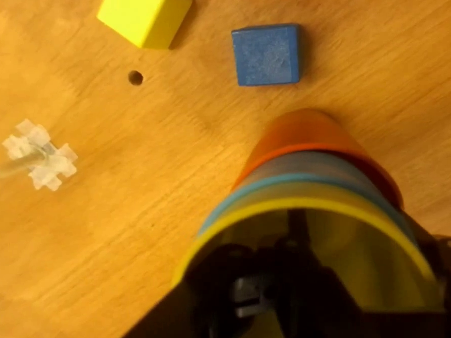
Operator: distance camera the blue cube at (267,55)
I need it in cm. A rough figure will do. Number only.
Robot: 19
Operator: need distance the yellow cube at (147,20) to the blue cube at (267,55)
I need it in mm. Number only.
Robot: 66
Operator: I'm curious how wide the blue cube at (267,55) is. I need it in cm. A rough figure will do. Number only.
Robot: 3
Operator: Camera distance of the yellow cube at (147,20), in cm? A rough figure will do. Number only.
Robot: 19
